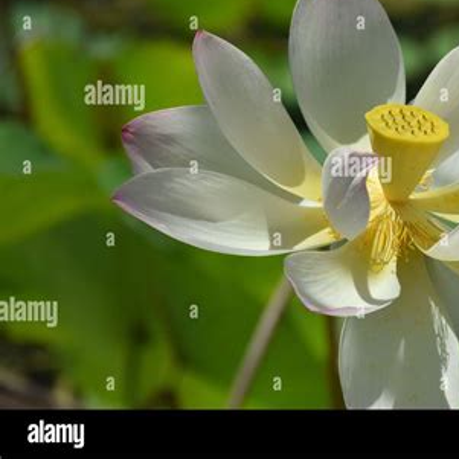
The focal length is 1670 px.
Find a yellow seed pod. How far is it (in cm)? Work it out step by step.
Pixel: (404, 144)
Edge pixels: (403, 200), (404, 105)
Span in pixels = sqrt((404 - 403)^2 + (200 - 105)^2) = 95 px
Actual span ≈ 3.3 cm
Depth = focal length * actual span / span in pixels = 1670 * 3.3 / 95 = 58.0 cm
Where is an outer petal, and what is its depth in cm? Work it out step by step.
Pixel: (221, 212)
Edge pixels: (116, 191), (333, 237)
Span in pixels = sqrt((333 - 116)^2 + (237 - 191)^2) = 222 px
Actual span ≈ 7.4 cm
Depth = focal length * actual span / span in pixels = 1670 * 7.4 / 222 = 55.7 cm
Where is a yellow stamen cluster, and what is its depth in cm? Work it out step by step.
Pixel: (394, 227)
Edge pixels: (369, 174), (404, 256)
Span in pixels = sqrt((404 - 369)^2 + (256 - 174)^2) = 89 px
Actual span ≈ 3.2 cm
Depth = focal length * actual span / span in pixels = 1670 * 3.2 / 89 = 60.0 cm
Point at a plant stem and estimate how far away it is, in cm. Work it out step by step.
Pixel: (259, 343)
Edge pixels: (231, 407), (285, 279)
Span in pixels = sqrt((285 - 231)^2 + (407 - 279)^2) = 139 px
Actual span ≈ 5.2 cm
Depth = focal length * actual span / span in pixels = 1670 * 5.2 / 139 = 62.5 cm
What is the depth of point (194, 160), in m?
0.568
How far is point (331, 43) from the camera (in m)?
0.584
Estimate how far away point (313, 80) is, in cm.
58.6
